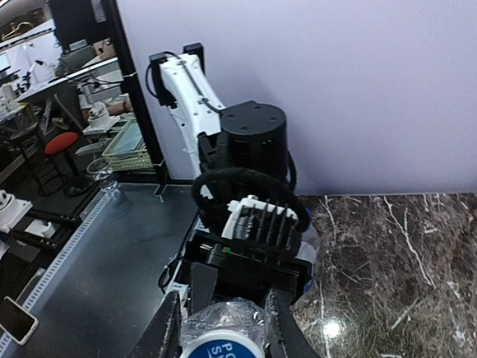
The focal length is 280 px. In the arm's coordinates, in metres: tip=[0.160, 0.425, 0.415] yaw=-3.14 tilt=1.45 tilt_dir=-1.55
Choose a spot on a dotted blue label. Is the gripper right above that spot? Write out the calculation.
Dotted blue label: at (223, 347)
Spot straight below the gripper: (226, 314)
Offset right in the image ≈ -0.001 m
Offset up in the image ≈ -0.015 m
Image right, in the arm's axes = (cos(yaw), sin(yaw)) = (cos(-3.14), sin(-3.14)) = (-1.000, -0.002)
Image up, in the arm's axes = (-sin(yaw), cos(yaw)) = (0.002, -1.000)
Move = offset right × image right + offset up × image up = -0.001 × (-1.000, -0.002) + (-0.015) × (0.002, -1.000) = (0.001, 0.015) m
Target = tip + move = (0.160, 0.425) + (0.001, 0.015) = (0.161, 0.440) m
Length of the move = √(0.001² + 0.015²) = 0.015 m
Lined up (within 0.02 m)? 0.015 < 0.02, so yes
